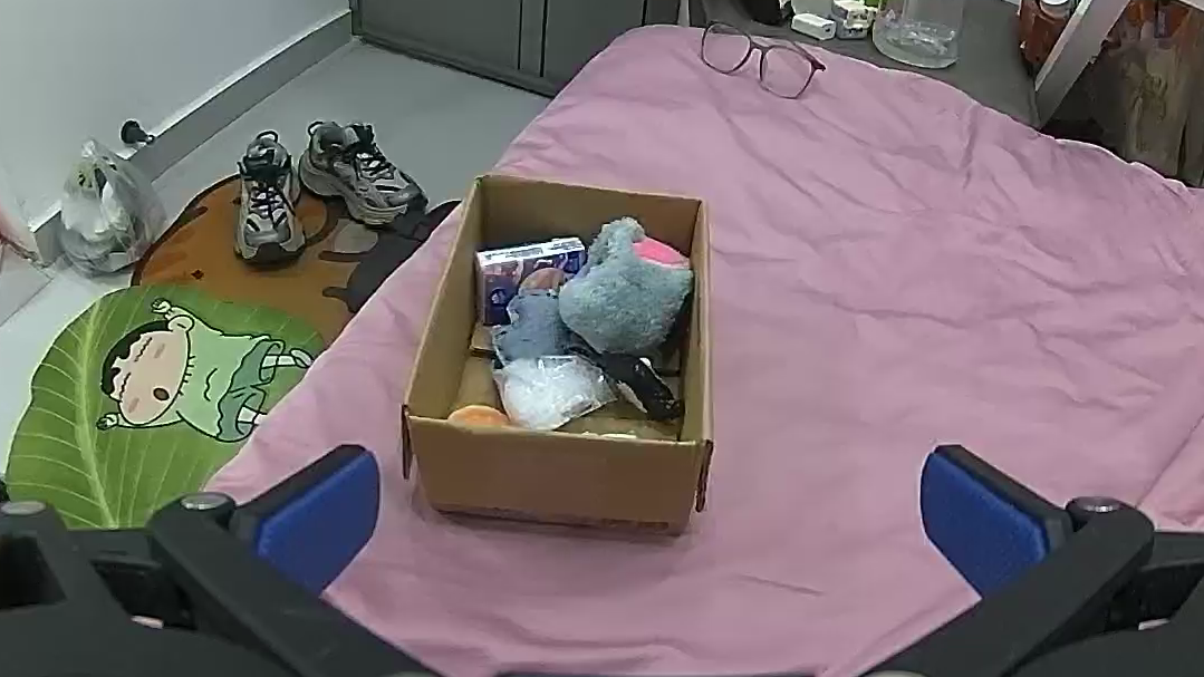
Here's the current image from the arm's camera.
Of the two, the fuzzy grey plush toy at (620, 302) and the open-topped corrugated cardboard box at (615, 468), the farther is the fuzzy grey plush toy.
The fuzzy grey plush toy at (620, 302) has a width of 6.2 centimetres.
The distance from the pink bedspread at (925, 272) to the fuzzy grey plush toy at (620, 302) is 28.8 centimetres.
